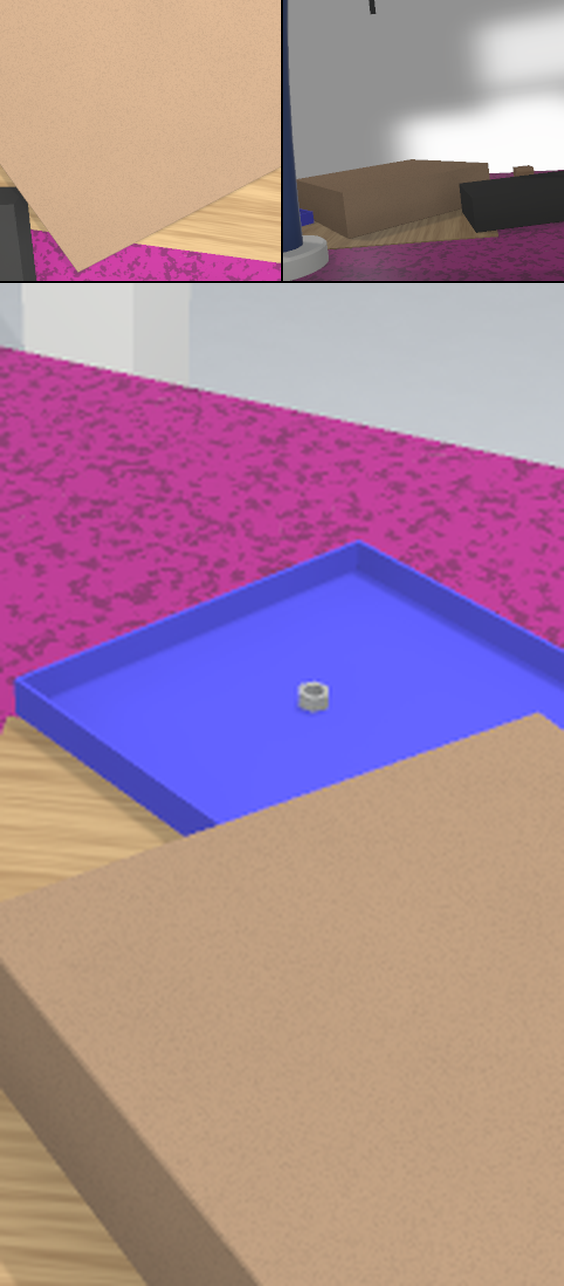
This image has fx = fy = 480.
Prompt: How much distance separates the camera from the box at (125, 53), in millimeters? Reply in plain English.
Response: Approximately 352 mm.

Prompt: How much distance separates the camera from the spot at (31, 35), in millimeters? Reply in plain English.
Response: Approximately 350 mm.

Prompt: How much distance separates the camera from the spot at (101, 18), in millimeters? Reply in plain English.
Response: Approximately 345 mm.

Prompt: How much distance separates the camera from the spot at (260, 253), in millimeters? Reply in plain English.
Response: Approximately 461 mm.

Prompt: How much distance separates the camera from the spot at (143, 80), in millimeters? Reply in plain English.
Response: Approximately 357 mm.

